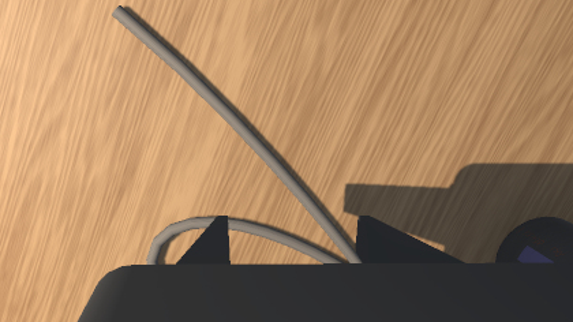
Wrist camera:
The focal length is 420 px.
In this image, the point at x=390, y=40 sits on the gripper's right.
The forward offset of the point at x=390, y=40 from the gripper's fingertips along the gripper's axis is 7.2 cm.
